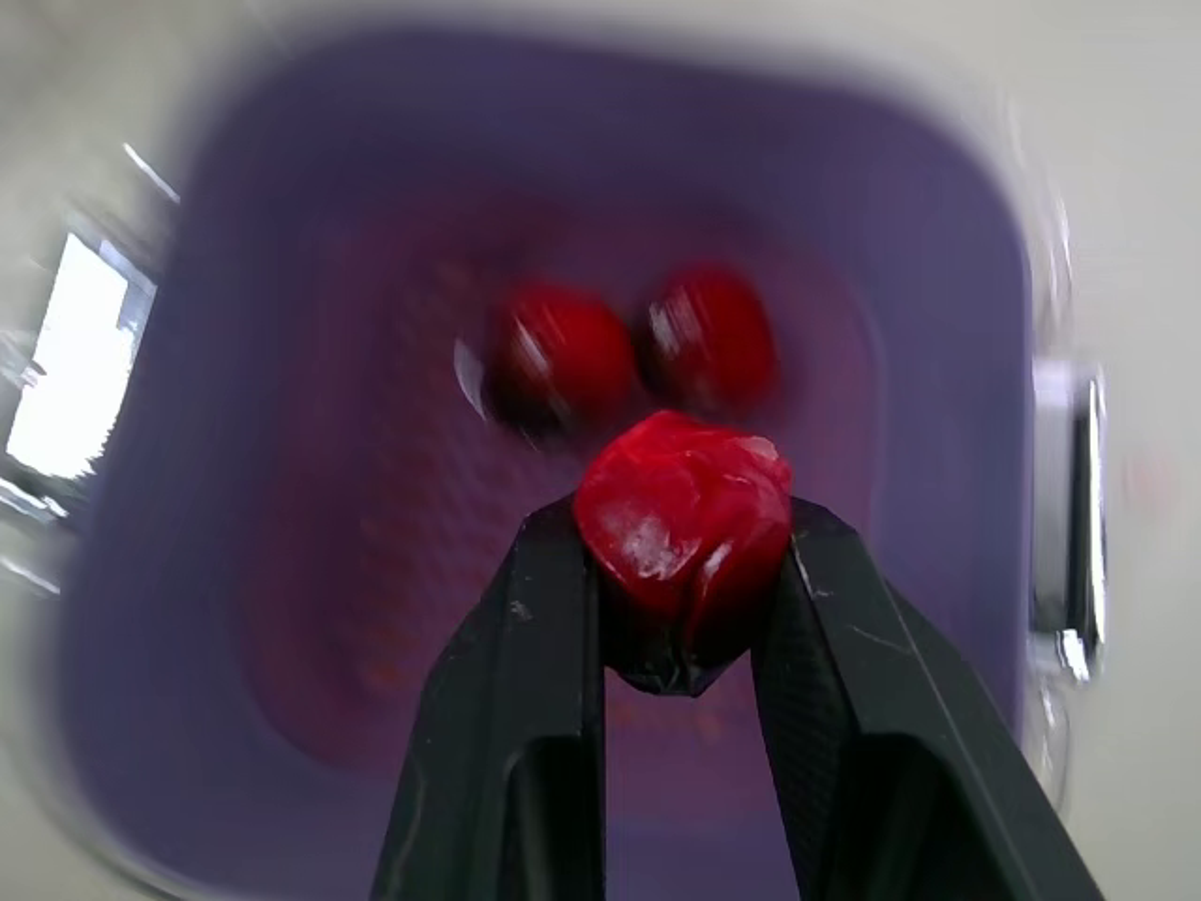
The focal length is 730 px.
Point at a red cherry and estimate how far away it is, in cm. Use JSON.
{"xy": [706, 348], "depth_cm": 16.5}
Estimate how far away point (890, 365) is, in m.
0.181
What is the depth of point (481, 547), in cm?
17.8
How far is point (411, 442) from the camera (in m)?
0.183
